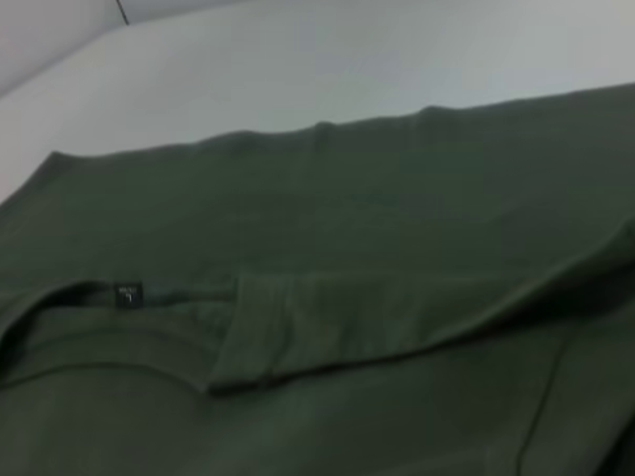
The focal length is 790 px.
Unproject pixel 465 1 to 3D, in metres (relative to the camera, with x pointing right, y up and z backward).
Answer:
(0.143, 0.229, -0.781)

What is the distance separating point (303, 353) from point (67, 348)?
0.146 metres

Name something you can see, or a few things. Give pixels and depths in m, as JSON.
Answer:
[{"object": "pale wall", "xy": [1, 9], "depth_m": 1.052}]

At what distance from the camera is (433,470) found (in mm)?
275

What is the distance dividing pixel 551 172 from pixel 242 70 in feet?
1.482

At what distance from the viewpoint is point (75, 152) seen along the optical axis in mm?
746

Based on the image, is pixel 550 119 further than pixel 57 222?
No

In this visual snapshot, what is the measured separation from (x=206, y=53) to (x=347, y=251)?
0.558 m

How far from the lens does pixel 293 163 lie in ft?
1.859

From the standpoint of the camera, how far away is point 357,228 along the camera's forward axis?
1.484ft

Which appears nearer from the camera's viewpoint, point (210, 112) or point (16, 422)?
point (16, 422)

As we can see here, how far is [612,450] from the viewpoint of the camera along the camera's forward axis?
26.2cm

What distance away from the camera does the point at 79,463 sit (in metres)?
0.344

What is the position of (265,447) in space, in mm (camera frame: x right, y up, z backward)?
(-21, -84, -315)

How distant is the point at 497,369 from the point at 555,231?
10.4 centimetres

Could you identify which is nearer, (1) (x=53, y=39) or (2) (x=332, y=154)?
(2) (x=332, y=154)

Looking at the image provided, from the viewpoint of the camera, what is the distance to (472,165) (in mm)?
478

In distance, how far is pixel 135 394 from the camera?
0.376m
